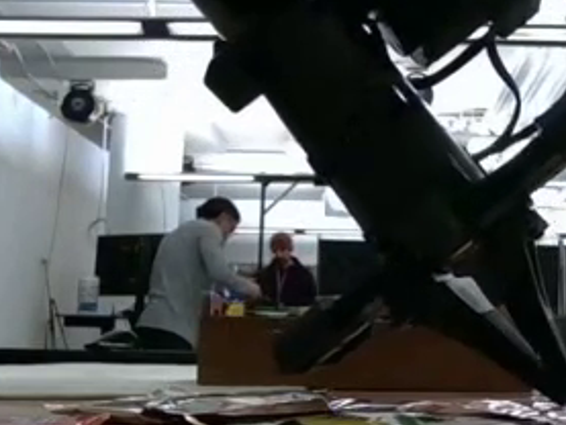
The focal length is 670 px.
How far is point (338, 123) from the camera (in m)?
0.280
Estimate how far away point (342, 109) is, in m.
0.279
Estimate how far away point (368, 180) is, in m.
0.278
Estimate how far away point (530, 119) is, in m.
0.256
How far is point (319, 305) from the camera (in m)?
0.285
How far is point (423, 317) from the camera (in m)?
0.272
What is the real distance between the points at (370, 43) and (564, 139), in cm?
9.9
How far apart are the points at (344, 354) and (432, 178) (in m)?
0.115
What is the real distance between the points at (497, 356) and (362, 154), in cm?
10.0
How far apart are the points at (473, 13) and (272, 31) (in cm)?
8.9
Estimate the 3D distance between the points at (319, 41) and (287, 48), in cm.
1.5
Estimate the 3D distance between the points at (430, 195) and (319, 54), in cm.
7.8
